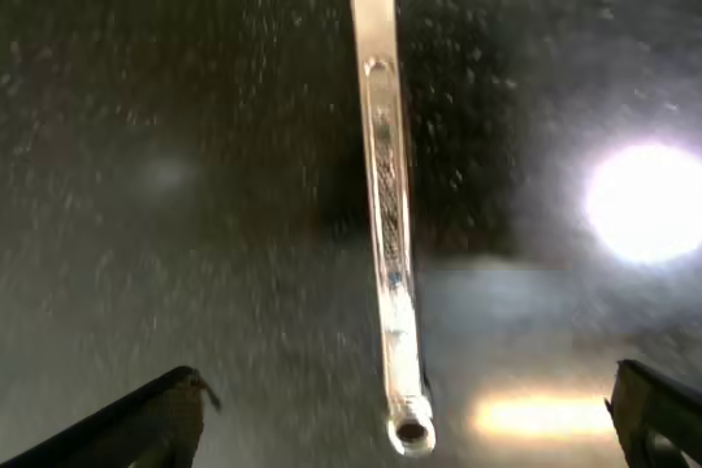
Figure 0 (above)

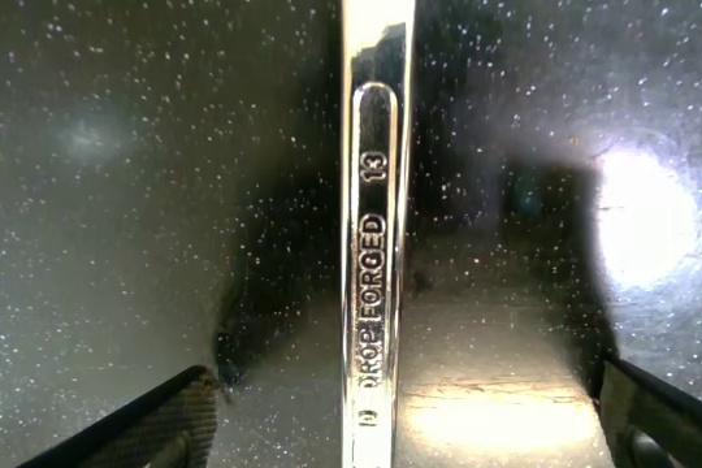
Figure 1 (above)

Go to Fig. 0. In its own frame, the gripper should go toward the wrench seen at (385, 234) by 0.8 centimetres left and 1.0 centimetres up.
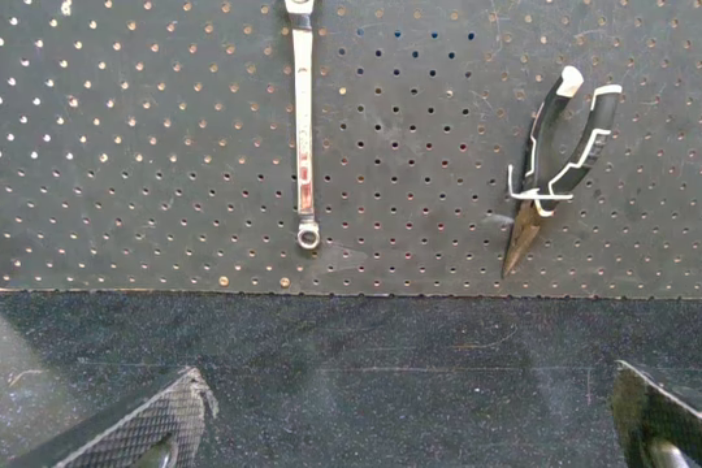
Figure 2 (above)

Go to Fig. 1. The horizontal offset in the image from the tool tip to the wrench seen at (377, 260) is 0.5 centimetres left.
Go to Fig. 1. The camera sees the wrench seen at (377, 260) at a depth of 8.7 centimetres.
